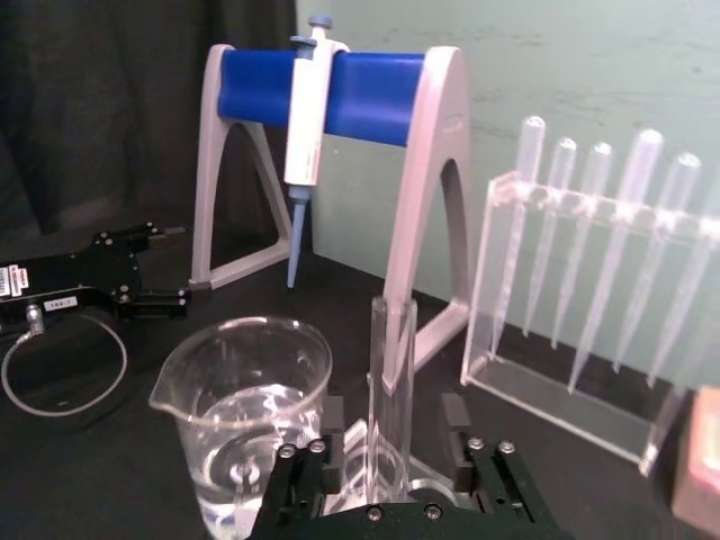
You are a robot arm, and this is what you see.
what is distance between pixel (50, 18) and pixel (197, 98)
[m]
About 0.229 metres.
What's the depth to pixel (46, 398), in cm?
About 38.7 centimetres.
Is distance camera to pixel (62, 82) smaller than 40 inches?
Yes.
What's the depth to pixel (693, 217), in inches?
About 10.6 inches.
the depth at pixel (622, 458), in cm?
About 33.4 centimetres.
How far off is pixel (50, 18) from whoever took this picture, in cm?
About 61.7 centimetres.
